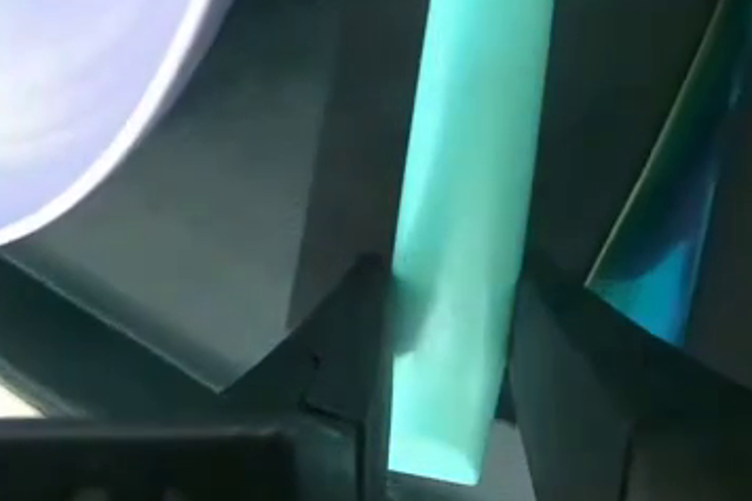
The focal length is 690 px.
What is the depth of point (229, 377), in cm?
17.5
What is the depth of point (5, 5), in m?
0.158
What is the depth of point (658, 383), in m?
0.064
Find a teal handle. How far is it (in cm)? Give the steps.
Location: (491, 11)
Edges: (415, 117), (534, 132)
Span in pixels = sqrt((534 - 415)^2 + (132 - 117)^2) = 120 px
True span: about 1.7 cm
Depth = focal length * true span / span in pixels = 690 * 1.7 / 120 = 9.8 cm
